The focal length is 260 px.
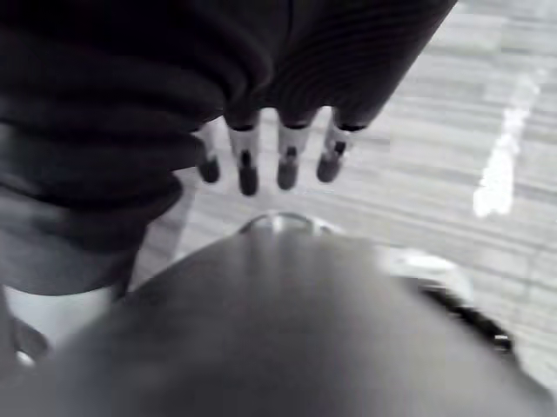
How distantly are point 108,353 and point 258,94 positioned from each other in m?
0.082

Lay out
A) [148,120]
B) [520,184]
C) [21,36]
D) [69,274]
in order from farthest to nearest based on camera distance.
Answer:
[520,184]
[69,274]
[148,120]
[21,36]

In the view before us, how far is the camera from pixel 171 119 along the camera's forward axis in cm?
7.3

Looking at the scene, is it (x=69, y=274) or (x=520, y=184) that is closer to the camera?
(x=69, y=274)

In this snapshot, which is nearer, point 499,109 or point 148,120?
point 148,120

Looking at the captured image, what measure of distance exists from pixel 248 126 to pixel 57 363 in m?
0.117

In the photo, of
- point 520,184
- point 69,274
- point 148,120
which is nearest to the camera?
point 148,120

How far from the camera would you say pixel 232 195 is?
28.46 inches

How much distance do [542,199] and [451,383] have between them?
1.922ft

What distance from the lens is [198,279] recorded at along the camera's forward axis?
106 mm

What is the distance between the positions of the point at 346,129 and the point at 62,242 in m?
0.118

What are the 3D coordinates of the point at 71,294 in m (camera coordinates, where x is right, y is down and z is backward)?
(-0.080, 0.031, -0.104)

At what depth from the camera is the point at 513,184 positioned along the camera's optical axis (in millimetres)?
486

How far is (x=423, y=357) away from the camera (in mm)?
86

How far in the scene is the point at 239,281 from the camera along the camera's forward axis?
110 millimetres

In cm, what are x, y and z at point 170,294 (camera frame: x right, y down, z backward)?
(-3.6, 2.8, -9.4)

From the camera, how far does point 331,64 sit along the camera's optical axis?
7.0cm

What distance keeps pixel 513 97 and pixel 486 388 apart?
26.26 inches

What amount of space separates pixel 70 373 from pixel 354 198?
59.5cm

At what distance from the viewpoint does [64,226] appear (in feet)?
0.266

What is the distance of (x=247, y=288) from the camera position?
10.6cm

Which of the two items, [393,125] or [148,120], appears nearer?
[148,120]

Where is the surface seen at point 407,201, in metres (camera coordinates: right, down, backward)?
(0.287, -0.036, -0.555)
